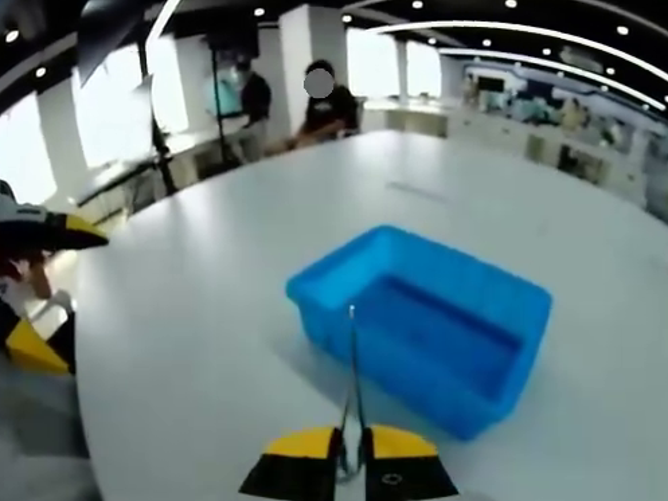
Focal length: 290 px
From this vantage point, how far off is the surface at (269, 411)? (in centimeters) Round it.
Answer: It's 17 centimeters away.
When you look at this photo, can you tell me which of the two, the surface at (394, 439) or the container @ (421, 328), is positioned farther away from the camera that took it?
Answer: The container @ (421, 328) is further.
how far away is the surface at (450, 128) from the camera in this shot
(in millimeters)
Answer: 2293 millimeters or so.
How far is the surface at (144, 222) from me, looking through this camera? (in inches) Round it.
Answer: Close to 21 inches.
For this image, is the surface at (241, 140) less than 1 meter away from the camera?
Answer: no
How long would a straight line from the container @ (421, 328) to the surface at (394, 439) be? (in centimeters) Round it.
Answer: Looks like 15 centimeters.
